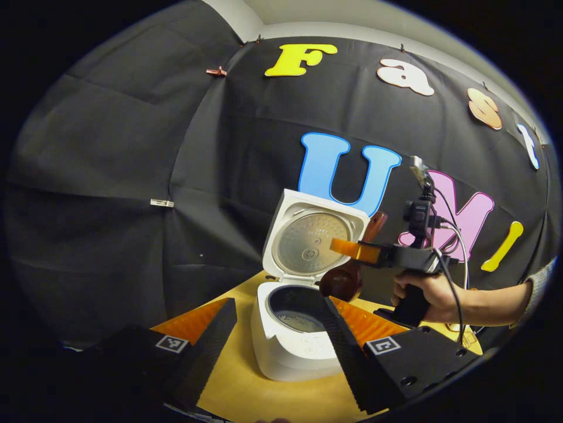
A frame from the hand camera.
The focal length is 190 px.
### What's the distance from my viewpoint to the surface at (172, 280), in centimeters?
roughly 67 cm

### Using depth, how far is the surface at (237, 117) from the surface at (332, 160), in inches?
roughly 17 in

